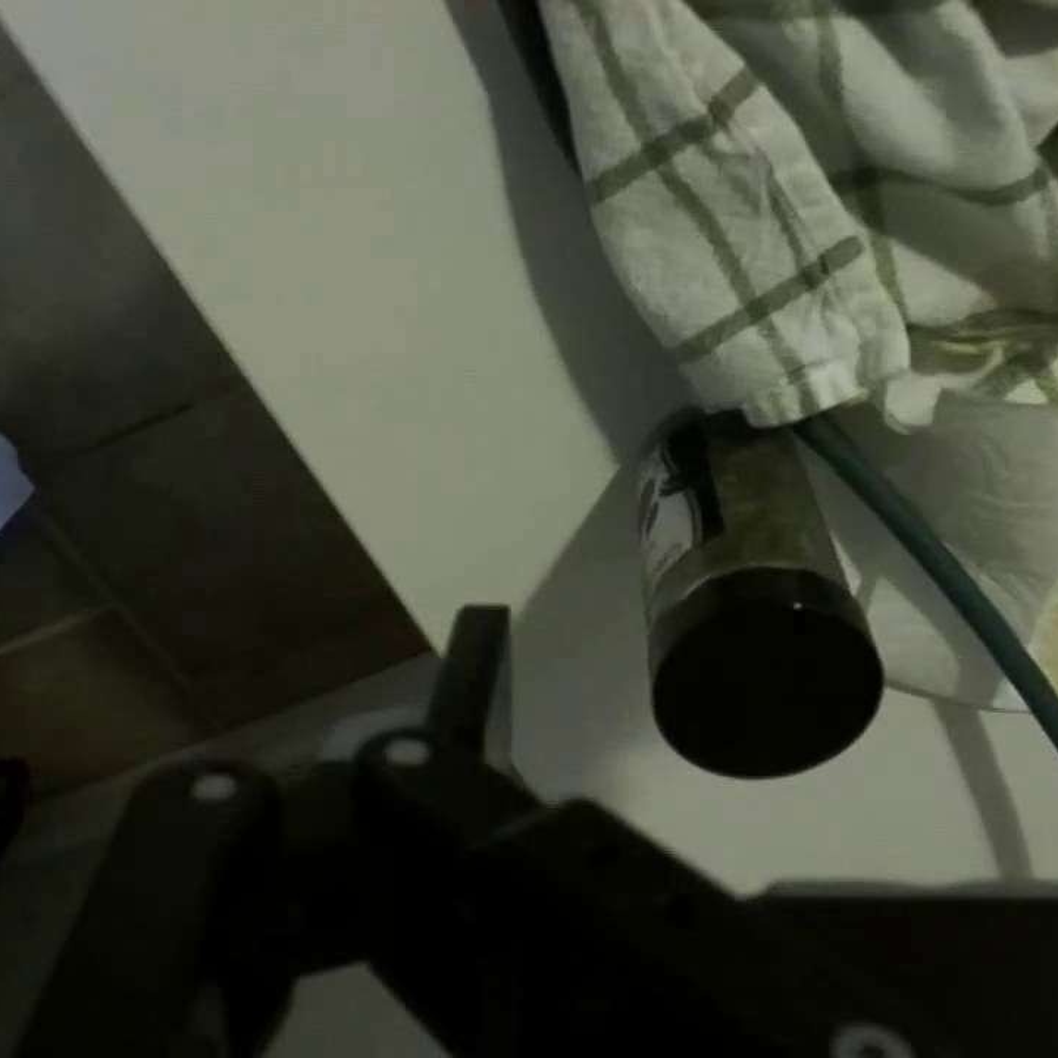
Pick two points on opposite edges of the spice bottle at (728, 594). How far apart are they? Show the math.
Actual size: about 4.4 cm
Opposite edges: (644, 600), (849, 587)
Size in the image = sqrt((849 - 644)^2 + (600 - 587)^2) = 205 px
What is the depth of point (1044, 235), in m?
0.209
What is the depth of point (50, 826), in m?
1.301
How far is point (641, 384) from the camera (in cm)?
27.4
